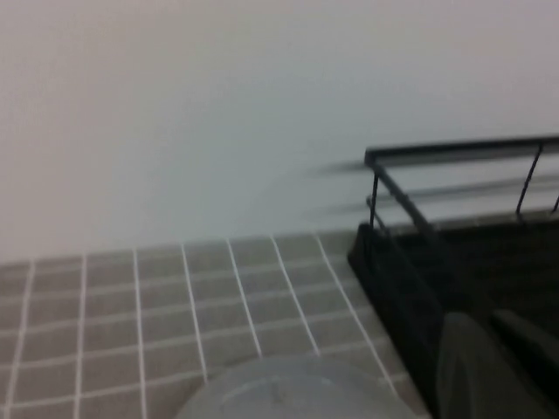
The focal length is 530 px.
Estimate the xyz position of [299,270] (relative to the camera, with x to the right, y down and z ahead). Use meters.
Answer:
(0.024, 0.056, 0.545)

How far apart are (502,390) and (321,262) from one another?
1.569ft

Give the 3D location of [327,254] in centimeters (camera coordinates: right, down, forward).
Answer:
(5.6, 4.1, 56.7)

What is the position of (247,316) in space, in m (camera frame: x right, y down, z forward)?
(-0.027, 0.093, 0.491)

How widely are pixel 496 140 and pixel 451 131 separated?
0.06 metres

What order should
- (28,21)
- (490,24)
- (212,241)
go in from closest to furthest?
(28,21)
(490,24)
(212,241)

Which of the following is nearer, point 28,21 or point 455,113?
point 28,21

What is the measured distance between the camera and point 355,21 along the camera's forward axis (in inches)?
17.76

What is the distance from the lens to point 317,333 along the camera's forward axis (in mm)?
480

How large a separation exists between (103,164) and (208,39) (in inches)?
6.06

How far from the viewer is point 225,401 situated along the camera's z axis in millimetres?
421

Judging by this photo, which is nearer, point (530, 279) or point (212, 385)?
point (212, 385)

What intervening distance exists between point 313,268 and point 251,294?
0.07 metres

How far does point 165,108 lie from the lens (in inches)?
18.50

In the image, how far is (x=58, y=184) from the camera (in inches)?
19.59

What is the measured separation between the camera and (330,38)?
0.46 m

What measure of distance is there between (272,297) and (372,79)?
227 millimetres

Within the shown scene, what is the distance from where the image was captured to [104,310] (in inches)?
19.26

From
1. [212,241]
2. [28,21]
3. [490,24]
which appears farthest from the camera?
[212,241]

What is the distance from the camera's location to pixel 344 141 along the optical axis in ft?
1.75

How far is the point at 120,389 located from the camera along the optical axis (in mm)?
425

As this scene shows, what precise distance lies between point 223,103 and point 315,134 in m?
0.10

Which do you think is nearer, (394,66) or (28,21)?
(28,21)
